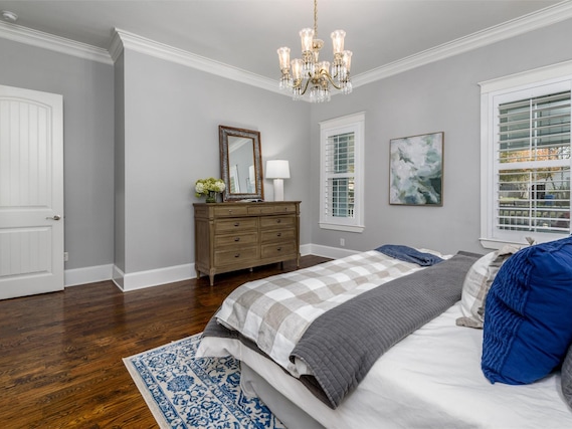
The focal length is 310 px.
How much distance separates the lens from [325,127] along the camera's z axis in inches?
204

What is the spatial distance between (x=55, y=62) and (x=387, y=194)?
438cm

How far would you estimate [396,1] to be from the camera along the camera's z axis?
287 cm

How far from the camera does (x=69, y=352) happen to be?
84.9 inches

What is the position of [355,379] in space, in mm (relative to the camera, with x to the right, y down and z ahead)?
(228, 541, 1019)

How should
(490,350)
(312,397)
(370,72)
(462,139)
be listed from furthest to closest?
(370,72), (462,139), (312,397), (490,350)

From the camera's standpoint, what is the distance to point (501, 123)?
3333mm

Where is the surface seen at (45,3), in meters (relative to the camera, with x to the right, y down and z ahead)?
(-2.25, -1.98, 2.91)

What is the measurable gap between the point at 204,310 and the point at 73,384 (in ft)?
4.08

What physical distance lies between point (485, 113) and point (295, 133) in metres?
2.71

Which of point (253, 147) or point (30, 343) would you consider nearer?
point (30, 343)

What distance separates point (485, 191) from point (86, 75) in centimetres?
482

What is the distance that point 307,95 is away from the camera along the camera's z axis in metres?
5.26

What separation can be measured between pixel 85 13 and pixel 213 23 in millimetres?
1229

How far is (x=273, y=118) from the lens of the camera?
16.1 feet

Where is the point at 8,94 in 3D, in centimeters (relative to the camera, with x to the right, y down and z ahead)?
(-285, -123, 319)

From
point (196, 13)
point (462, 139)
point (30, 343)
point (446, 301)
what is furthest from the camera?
point (462, 139)

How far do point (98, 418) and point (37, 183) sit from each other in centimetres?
290

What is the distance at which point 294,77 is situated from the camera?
99.7 inches

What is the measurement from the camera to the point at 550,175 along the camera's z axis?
3039 mm

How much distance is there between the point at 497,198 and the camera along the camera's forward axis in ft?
11.1

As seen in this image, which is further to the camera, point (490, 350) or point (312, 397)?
point (312, 397)

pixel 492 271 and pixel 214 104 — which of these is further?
pixel 214 104
